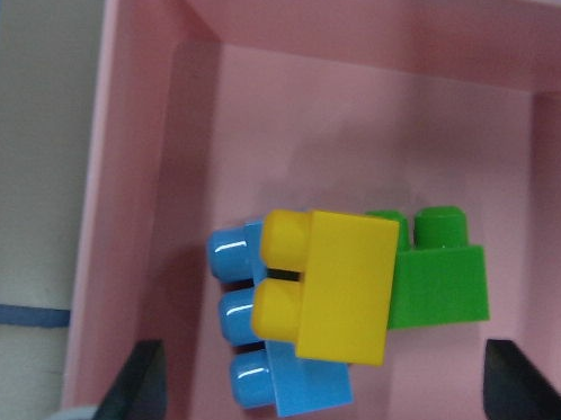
Operator: sideways move needed to align with the yellow block?
Robot: right 0.3 inches
Operator: Would the gripper still be short of the yellow block after advancing 5 inches in the direction it points?
Robot: no
